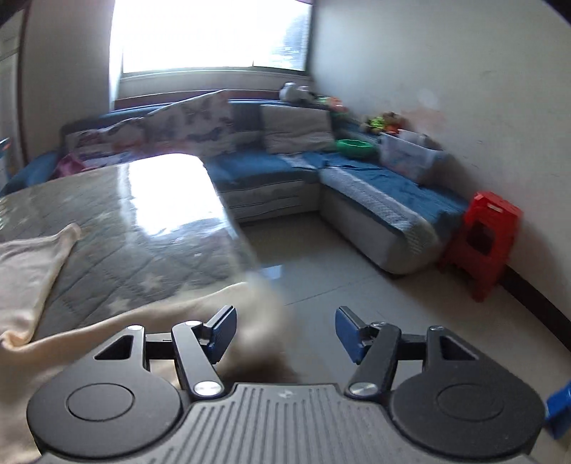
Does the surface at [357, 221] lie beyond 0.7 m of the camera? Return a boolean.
True
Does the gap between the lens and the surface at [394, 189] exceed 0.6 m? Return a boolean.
True
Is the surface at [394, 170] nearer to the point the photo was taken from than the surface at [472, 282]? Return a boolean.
False
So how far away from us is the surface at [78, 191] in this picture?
0.37 m
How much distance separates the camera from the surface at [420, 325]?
1.03 m
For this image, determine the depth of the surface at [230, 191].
1.37 m
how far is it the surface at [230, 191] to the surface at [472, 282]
1.50 m
